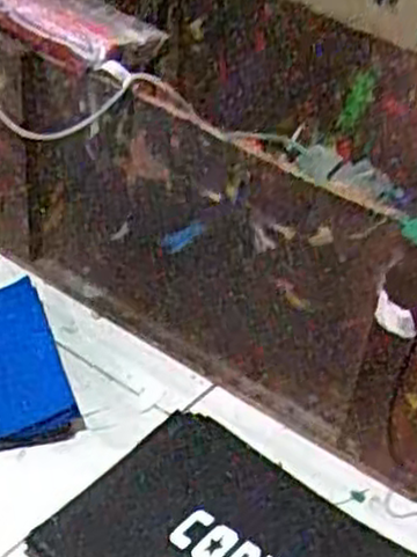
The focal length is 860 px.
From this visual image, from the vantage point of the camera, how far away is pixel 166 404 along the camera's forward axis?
80.3 centimetres

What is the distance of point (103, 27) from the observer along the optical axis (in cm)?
86.0

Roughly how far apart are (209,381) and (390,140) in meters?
0.360

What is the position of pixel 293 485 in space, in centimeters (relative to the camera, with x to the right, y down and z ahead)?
(6.9, 16.7, 67.9)

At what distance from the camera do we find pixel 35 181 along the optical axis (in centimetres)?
91.6

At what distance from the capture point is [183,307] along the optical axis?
846mm

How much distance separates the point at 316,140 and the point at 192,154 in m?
0.296

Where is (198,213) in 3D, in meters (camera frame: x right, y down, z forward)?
(-0.009, -0.057, 0.802)

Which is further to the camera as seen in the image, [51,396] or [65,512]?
[51,396]

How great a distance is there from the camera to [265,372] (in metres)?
0.799

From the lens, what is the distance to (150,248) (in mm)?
852

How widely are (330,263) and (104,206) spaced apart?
25.7cm

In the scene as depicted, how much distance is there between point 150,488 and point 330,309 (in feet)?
0.718

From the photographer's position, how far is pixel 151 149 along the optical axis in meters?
0.804

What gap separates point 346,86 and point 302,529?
21.66 inches

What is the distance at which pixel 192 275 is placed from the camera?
0.828 meters

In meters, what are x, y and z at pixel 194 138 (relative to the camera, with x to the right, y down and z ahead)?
(-0.013, -0.119, 0.773)

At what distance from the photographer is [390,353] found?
0.742 meters

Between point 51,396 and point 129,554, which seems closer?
point 129,554

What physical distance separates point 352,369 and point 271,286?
0.102m
